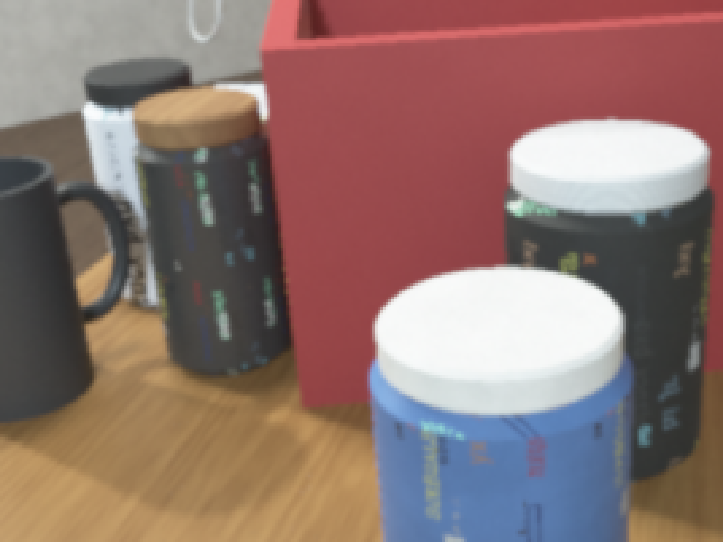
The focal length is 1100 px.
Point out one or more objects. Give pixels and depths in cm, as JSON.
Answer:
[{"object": "mug", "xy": [6, 281], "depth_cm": 51.2}, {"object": "jar", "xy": [503, 459], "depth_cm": 32.3}]

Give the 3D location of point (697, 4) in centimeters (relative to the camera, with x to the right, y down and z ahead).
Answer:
(21.6, -17.2, 70.0)

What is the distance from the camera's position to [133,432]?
0.518 metres

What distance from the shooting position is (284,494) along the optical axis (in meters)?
0.461

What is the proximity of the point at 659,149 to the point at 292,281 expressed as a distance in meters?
0.175

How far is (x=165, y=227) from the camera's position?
0.530 meters

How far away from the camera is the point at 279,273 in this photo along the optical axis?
0.557m

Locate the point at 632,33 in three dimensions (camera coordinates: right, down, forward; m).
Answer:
(0.114, -0.100, 0.460)

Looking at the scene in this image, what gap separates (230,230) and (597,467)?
24.8 centimetres

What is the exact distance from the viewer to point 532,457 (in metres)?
0.323

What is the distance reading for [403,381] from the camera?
0.335 metres

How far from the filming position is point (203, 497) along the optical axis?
18.28 inches

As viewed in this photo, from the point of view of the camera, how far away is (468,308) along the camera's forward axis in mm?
359
